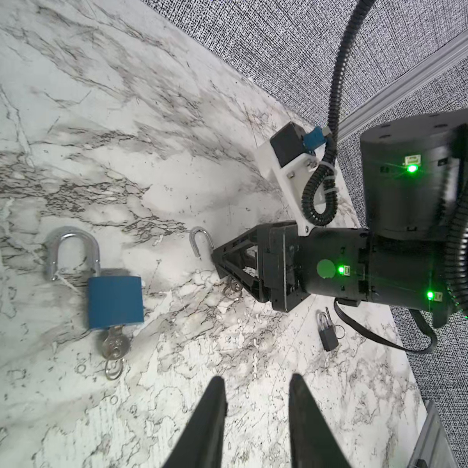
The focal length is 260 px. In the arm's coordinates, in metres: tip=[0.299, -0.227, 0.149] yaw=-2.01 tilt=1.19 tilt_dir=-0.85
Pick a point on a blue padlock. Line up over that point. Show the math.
Blue padlock: pixel (114, 301)
Where the gripper would land: (105, 404)
Gap right in the image ≈ -0.015 m (measured parallel to the ground, though from here the point appears right of the landing spot)
Gap up in the image ≈ 0.060 m
Image right, in the arm's axes = (cos(yaw), sin(yaw)) = (cos(-2.01), sin(-2.01)) = (-0.425, -0.905)
Image up, in the arm's axes = (-sin(yaw), cos(yaw)) = (0.905, -0.425)
Move = gap right * image right + gap up * image up = -0.015 * (-0.425, -0.905) + 0.060 * (0.905, -0.425) = (0.061, -0.012) m
New position = tip + move = (0.299, -0.227) + (0.061, -0.012) = (0.360, -0.239) m
Distance to move = sqrt(0.061^2 + (-0.012)^2) = 0.062 m
Lined up already (within 0.02 m)? 0.062 >= 0.02, so no
